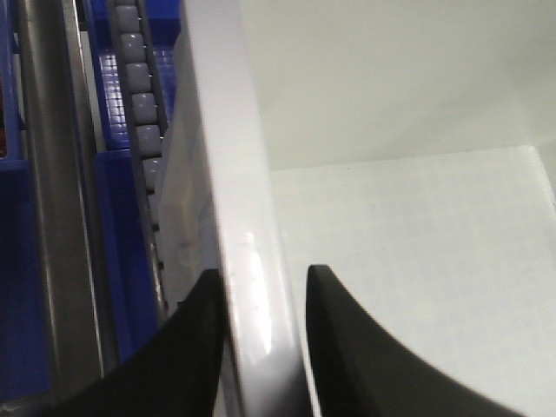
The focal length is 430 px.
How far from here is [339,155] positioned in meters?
0.339

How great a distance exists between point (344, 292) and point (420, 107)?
8.52 inches

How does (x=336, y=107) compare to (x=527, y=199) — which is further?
(x=527, y=199)

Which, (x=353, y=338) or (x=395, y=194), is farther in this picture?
(x=395, y=194)

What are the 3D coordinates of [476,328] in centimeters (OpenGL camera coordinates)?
(16.4, -10.9, -34.0)

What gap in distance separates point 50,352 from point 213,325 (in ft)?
0.945

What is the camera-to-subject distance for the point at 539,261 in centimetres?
37.8

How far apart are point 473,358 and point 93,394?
341 mm

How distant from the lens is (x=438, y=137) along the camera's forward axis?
0.346 m

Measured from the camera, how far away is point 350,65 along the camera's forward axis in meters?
0.216

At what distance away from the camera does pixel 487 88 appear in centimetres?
27.9

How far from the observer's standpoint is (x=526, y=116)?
342 millimetres

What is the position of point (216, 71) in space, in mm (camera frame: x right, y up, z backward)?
(-14, 32, -116)

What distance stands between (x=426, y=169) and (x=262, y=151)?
30.1 cm

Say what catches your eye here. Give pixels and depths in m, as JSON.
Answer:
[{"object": "roller strip", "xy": [139, 95], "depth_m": 0.416}]

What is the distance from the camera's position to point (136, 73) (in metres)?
0.427

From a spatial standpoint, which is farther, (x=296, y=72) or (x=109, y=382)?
(x=296, y=72)

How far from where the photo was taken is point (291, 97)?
0.774 ft
